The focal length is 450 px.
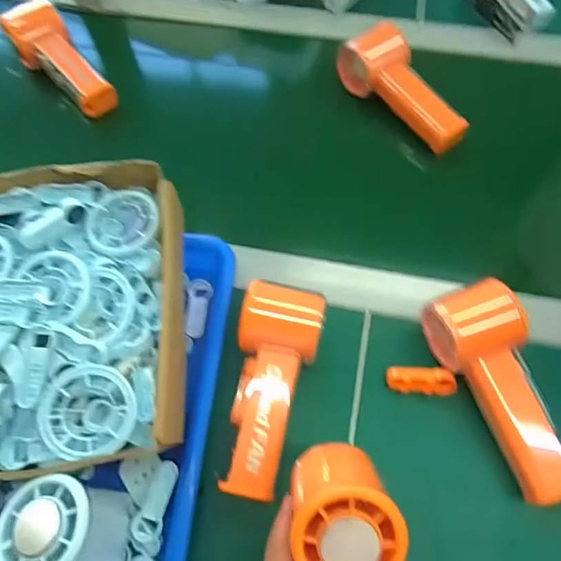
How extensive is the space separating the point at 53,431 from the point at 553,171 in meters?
0.585

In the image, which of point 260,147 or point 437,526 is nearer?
point 437,526

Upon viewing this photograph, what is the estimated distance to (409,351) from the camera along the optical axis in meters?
0.374

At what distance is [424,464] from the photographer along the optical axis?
0.347 m

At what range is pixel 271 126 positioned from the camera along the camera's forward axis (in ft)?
2.068

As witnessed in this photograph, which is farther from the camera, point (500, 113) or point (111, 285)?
point (500, 113)

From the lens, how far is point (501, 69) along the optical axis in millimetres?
535

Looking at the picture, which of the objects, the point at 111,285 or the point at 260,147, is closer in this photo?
the point at 111,285

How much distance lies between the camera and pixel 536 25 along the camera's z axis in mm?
518

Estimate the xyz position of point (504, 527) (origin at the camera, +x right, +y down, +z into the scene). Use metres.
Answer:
(0.159, 0.176, 0.323)

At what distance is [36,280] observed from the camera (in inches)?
12.27

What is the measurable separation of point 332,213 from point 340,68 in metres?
0.222

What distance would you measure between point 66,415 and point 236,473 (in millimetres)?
117

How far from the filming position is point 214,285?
0.389 meters

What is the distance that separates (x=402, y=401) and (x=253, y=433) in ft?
0.400

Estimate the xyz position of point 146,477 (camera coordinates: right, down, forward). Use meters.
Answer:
(-0.098, 0.145, 0.333)

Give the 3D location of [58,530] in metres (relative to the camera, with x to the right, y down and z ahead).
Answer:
(-0.125, 0.141, 0.256)

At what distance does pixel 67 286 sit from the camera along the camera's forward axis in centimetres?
31.2

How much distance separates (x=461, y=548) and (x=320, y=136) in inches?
19.92

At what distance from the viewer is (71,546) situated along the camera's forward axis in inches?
9.93

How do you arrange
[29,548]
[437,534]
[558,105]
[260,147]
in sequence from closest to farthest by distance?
[29,548] < [437,534] < [558,105] < [260,147]

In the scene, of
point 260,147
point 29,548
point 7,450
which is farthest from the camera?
point 260,147

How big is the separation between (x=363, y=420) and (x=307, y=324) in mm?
95
